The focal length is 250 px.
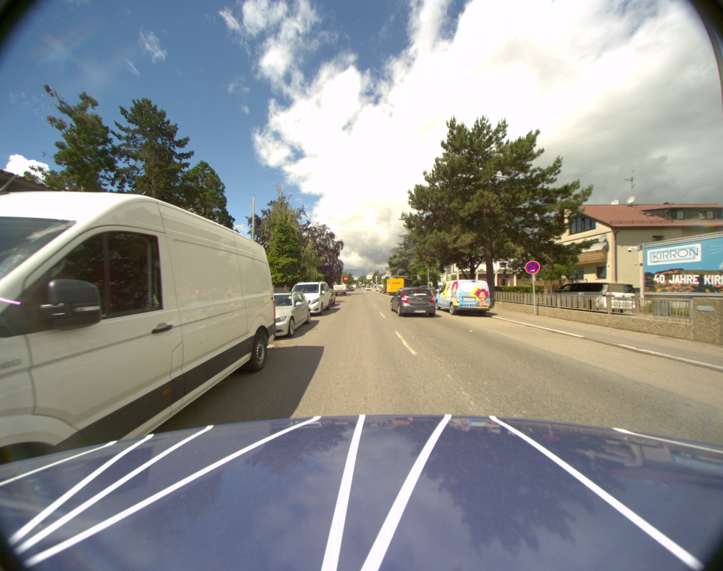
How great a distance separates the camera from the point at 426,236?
19670 millimetres

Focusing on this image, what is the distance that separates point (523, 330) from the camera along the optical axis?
948 centimetres

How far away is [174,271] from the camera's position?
2743 millimetres

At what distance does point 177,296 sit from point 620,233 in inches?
1289

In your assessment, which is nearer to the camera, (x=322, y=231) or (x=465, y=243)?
(x=465, y=243)

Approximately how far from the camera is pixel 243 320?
13.7 feet

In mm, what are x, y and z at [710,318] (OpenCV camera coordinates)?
(8474, 731, 6195)

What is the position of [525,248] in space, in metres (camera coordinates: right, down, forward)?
(9.88, -2.39, 15.38)

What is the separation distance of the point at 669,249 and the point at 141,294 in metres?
25.4

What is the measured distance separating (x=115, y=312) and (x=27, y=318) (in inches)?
32.2

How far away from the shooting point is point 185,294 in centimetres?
285

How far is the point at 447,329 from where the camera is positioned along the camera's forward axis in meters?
9.42

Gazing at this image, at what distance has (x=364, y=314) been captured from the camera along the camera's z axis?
1446 cm

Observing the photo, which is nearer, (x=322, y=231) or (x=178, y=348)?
(x=178, y=348)

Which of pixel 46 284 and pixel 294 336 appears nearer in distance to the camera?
pixel 46 284

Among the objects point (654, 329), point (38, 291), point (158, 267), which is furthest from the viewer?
point (654, 329)

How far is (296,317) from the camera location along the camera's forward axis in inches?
341

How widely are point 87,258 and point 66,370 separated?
77cm

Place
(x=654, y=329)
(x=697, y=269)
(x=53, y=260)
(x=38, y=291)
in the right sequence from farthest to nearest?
(x=697, y=269)
(x=654, y=329)
(x=53, y=260)
(x=38, y=291)

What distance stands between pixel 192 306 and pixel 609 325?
11946mm

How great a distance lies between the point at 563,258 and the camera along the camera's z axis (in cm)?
1466

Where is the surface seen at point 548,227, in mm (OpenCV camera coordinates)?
(11851, -3862, 16246)

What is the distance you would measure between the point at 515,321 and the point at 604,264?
20.5 metres
